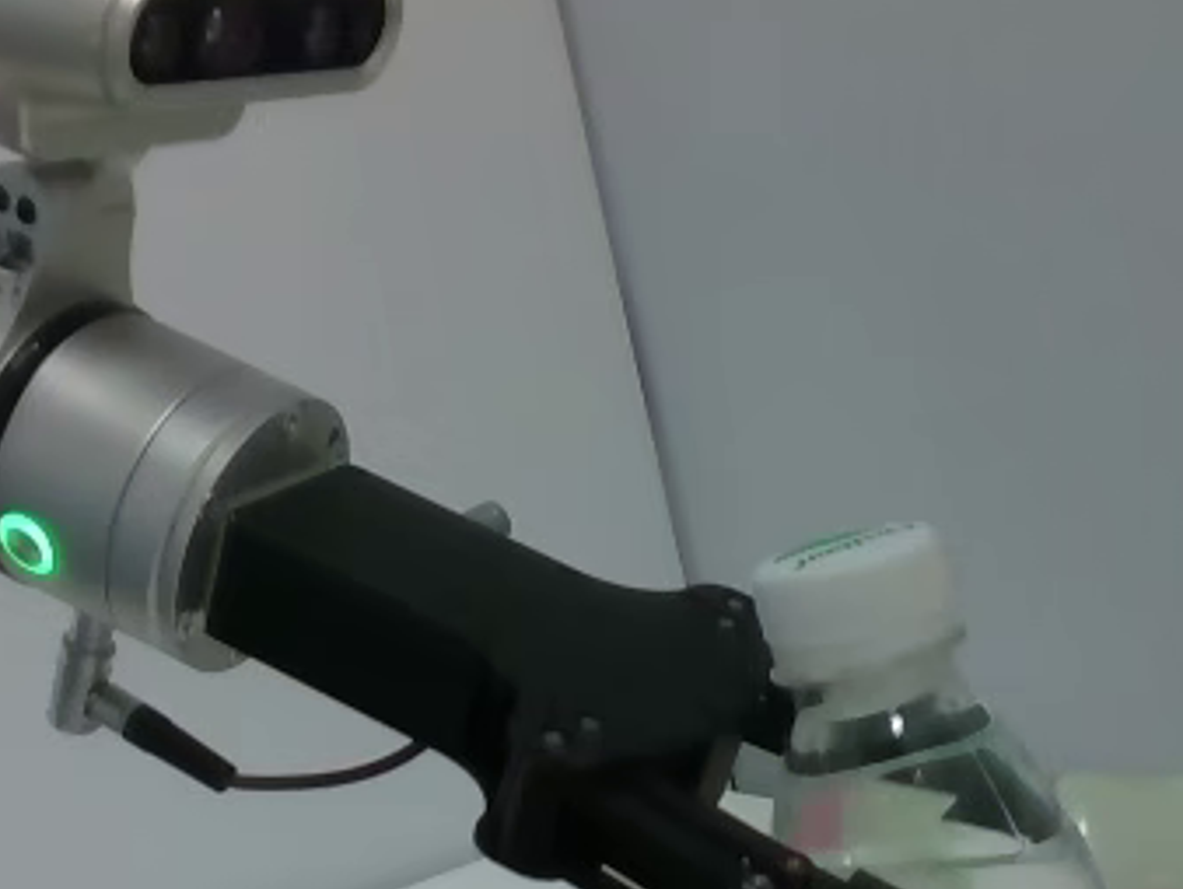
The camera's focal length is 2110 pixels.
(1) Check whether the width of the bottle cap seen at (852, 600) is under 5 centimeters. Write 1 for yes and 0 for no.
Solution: 1
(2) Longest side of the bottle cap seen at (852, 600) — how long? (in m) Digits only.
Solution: 0.031
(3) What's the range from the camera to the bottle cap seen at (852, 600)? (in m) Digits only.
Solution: 0.341
